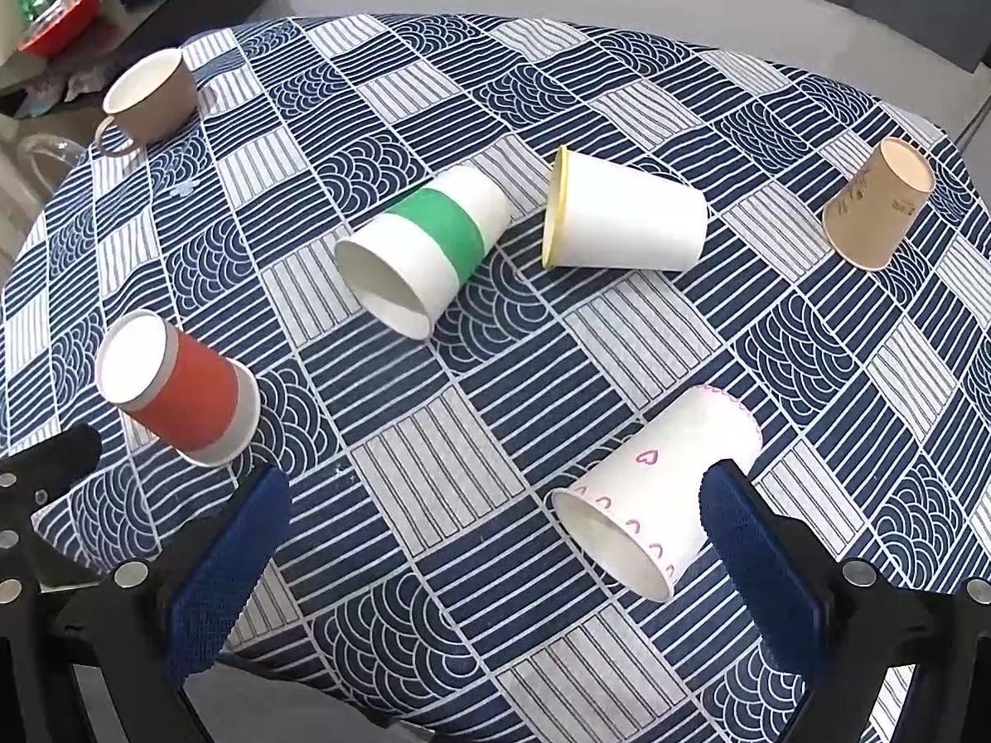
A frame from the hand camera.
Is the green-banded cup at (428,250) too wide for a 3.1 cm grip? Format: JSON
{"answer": true}
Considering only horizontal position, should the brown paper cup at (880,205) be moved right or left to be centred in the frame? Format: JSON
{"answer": "left"}
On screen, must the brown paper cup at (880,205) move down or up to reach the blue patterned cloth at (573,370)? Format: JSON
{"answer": "down"}
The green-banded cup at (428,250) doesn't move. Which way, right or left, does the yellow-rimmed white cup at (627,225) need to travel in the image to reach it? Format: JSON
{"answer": "left"}
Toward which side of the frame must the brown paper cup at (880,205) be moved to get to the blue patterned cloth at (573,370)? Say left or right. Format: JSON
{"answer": "left"}
